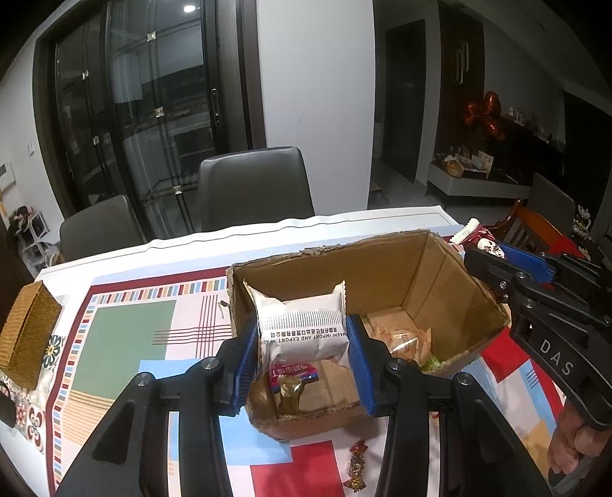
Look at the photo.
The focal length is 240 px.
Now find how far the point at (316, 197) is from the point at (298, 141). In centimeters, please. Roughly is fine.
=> I'd say 36 centimeters.
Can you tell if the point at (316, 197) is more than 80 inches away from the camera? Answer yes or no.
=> no
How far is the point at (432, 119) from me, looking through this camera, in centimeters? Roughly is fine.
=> Roughly 183 centimeters from the viewpoint.
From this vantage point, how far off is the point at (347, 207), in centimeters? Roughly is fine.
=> Roughly 141 centimeters from the viewpoint.
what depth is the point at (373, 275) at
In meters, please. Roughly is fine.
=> Depth: 0.27 meters.
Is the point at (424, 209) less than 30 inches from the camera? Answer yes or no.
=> yes
